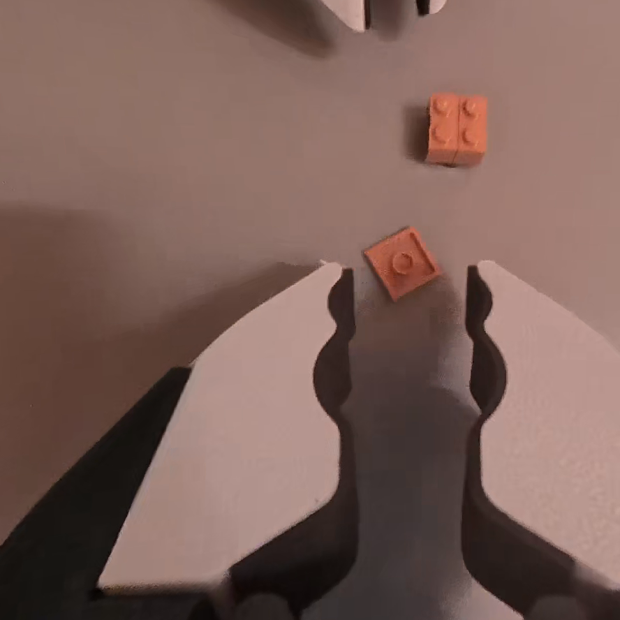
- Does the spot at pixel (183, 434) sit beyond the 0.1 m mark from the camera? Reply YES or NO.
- NO
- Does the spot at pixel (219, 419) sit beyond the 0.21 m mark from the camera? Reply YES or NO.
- NO
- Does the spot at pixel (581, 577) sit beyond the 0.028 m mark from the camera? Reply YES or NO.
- YES
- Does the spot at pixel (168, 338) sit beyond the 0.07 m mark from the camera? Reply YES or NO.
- YES
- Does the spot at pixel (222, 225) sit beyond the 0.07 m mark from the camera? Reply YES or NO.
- YES
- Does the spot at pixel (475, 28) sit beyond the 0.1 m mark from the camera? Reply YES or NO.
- YES
